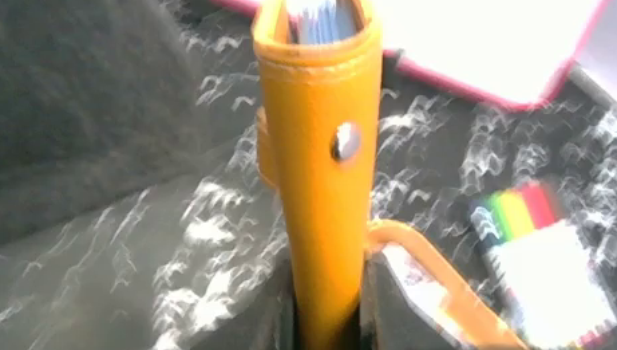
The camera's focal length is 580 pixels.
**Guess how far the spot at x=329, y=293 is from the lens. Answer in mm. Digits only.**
106

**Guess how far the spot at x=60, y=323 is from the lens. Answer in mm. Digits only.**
337

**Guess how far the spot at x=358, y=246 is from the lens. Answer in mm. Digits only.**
103

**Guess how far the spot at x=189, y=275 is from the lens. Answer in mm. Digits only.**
373

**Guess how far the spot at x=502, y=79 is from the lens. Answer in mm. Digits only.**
486

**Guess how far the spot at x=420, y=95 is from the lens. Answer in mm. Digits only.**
500

